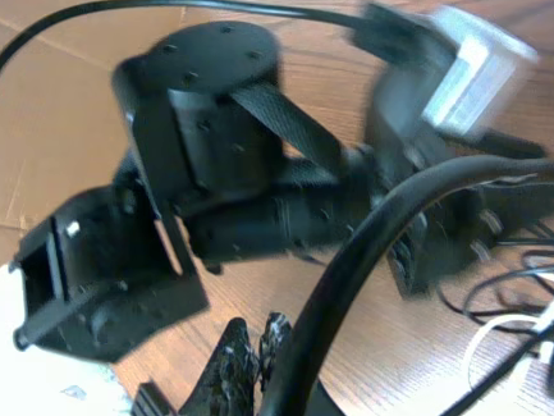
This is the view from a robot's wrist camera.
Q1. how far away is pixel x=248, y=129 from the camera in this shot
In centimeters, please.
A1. 17.4 cm.

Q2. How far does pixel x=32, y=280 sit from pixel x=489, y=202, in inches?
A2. 9.2 in.

